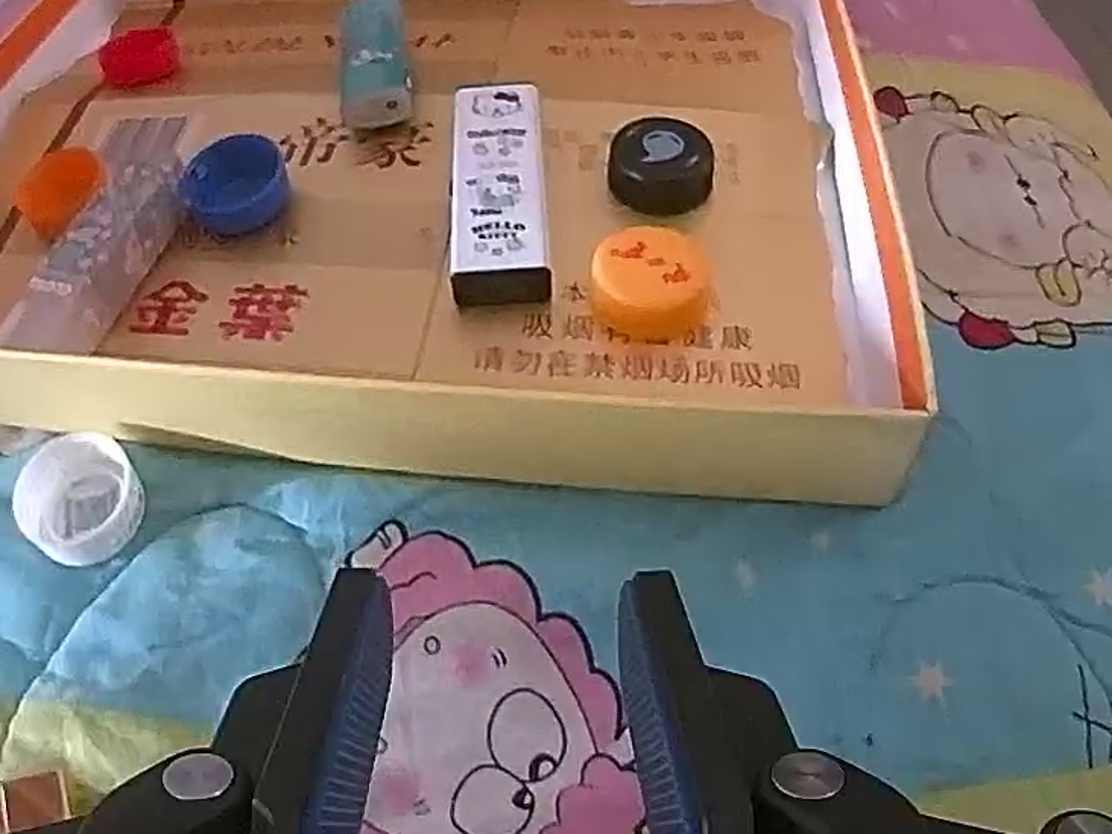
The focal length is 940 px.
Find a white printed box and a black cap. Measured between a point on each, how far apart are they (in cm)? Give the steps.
White printed box: at (500, 196), depth ~ 24.3 cm
Black cap: at (663, 166), depth ~ 24.8 cm
Difference in the image plane ~ 4.5 cm
Depth difference = 24.8 - 24.3 = 0.5 cm
Distance = sqrt(difference in the image plane**2 + depth difference**2) = sqrt(4.5**2 + 0.5**2) = 4.5 cm
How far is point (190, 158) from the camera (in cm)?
28.0
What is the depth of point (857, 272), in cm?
22.9
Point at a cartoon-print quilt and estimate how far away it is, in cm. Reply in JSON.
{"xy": [1062, 530], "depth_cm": 18.4}
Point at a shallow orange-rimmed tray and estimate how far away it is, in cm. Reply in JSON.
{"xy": [379, 424], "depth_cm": 19.0}
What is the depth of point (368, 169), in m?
0.271
